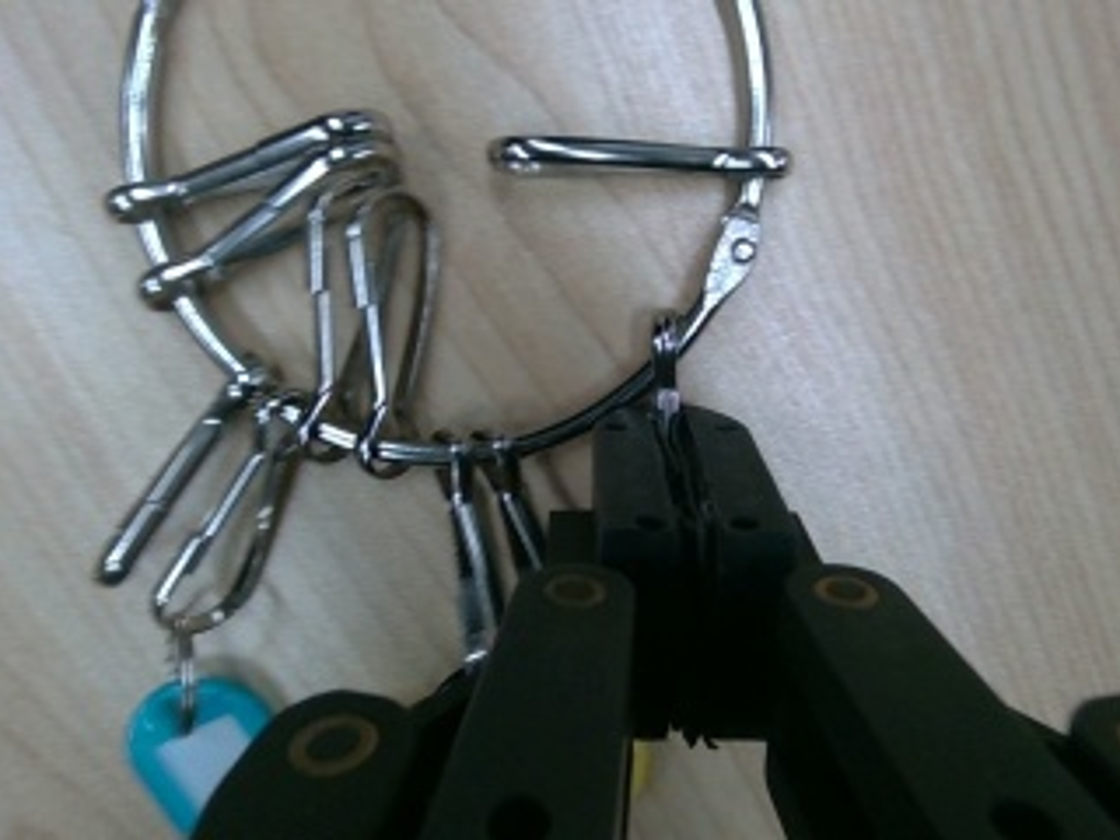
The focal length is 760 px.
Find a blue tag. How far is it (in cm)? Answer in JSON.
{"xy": [183, 764], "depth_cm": 11.5}
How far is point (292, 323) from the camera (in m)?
0.107
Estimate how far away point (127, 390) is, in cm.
10.7
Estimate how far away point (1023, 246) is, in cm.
10.6
